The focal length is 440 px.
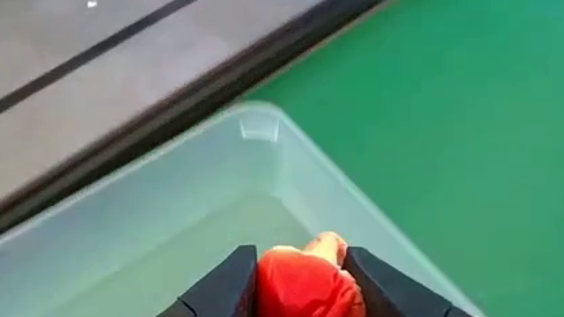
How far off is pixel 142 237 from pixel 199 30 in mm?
1658

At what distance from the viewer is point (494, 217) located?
0.837 ft

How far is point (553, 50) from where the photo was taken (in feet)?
1.107

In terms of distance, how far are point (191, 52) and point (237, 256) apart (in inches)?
66.61

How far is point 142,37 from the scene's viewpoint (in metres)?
1.766

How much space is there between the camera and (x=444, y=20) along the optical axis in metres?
0.361

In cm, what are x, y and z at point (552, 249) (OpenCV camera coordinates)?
(14.6, 5.0, 24.2)

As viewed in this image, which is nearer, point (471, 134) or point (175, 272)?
point (175, 272)

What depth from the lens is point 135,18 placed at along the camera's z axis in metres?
1.841

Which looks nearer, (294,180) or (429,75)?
(294,180)

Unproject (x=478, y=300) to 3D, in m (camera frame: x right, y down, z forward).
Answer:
(0.100, 0.073, 0.226)

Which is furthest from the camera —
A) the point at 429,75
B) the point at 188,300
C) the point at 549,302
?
the point at 429,75

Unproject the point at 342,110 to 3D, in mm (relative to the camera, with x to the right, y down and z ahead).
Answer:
(41, -32, 306)

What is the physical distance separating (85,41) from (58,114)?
1.306 ft

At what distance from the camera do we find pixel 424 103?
0.309 meters

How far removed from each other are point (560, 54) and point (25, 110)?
166.5 cm

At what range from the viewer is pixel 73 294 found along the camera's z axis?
0.729ft

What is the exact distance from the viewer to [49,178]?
0.870 feet

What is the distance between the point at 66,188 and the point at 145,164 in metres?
0.097

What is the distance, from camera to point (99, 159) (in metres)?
0.273

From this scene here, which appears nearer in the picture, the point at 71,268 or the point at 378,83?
the point at 71,268

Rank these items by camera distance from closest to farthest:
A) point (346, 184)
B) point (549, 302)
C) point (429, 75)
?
point (346, 184)
point (549, 302)
point (429, 75)

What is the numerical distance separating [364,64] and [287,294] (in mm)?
275
